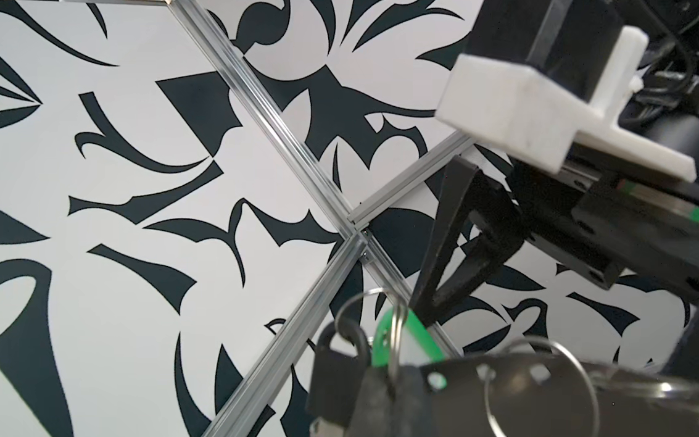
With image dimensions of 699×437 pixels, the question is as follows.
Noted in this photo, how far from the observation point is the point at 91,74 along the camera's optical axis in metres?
0.548

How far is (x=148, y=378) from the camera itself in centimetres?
45.5

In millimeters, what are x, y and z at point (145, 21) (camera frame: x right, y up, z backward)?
(-323, 296, -656)

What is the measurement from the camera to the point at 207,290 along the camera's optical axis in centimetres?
54.1

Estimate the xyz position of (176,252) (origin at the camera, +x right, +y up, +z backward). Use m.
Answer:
(-0.205, -0.034, -0.532)

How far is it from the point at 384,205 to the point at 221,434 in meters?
0.409

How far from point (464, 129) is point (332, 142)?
2.132 ft

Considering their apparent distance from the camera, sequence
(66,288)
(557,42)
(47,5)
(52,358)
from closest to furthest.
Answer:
(557,42), (52,358), (66,288), (47,5)

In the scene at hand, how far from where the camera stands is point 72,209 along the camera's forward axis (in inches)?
18.30

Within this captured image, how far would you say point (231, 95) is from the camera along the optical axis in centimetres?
73.0

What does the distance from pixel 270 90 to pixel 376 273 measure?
0.373 metres

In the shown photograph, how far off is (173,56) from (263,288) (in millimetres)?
378

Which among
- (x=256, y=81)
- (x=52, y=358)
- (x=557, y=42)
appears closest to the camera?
(x=557, y=42)

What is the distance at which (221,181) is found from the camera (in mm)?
632

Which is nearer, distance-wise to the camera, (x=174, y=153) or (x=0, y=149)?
(x=0, y=149)

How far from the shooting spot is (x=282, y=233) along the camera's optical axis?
0.679m

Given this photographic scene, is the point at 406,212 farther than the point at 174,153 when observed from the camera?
Yes

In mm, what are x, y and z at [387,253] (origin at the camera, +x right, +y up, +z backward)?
(77, -59, -804)

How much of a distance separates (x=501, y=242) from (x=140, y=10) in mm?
690

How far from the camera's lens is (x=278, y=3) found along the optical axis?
67.6 centimetres

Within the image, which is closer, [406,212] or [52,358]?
[52,358]

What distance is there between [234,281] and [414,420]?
52.1cm

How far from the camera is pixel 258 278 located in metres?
0.607
